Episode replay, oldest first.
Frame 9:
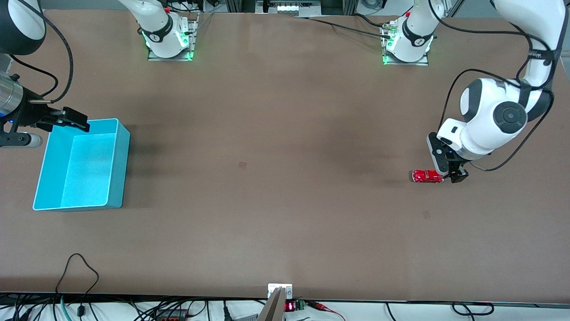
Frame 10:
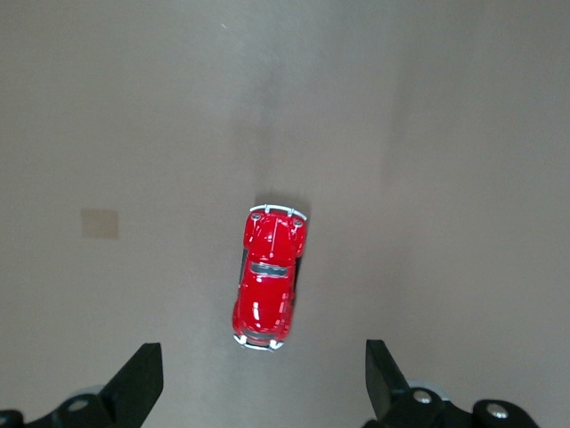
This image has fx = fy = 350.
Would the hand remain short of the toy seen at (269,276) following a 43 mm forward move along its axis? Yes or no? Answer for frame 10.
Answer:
yes
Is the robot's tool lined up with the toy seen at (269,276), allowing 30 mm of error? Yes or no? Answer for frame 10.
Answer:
yes
